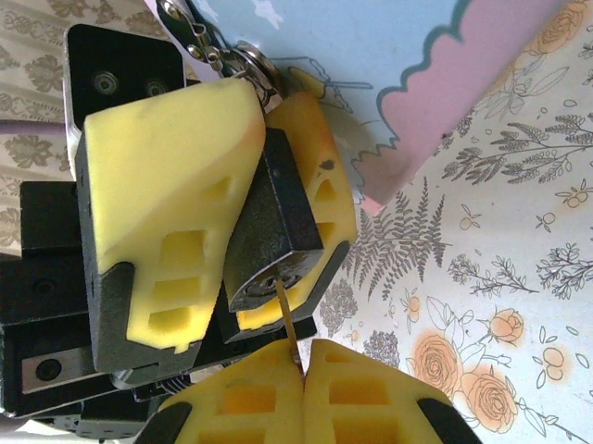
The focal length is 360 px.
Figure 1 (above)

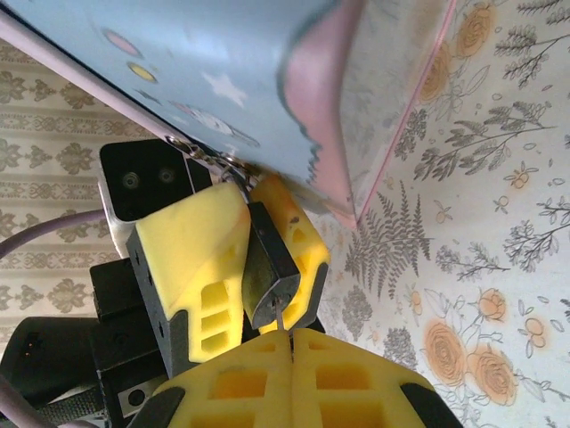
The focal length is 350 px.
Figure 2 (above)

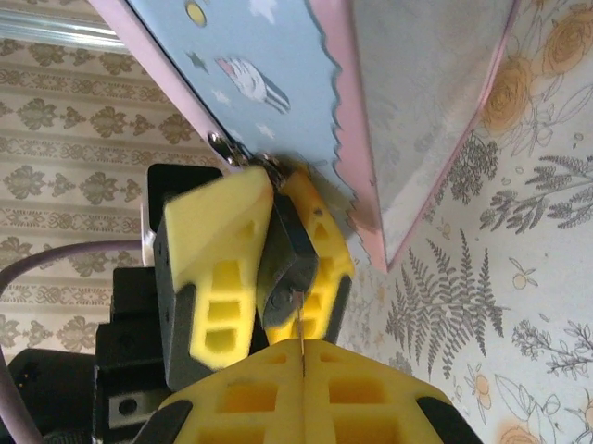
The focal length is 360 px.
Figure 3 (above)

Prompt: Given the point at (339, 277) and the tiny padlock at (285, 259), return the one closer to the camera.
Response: The tiny padlock at (285, 259).

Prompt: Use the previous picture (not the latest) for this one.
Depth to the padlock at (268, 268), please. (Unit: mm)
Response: ~98 mm.

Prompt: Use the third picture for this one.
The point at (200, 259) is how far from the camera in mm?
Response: ~99 mm.

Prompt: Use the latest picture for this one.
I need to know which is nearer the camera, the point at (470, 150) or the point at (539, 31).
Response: The point at (539, 31).

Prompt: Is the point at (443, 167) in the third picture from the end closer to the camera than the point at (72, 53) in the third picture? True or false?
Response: True.

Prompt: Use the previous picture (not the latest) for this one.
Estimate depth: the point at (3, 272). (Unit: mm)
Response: ~667 mm.

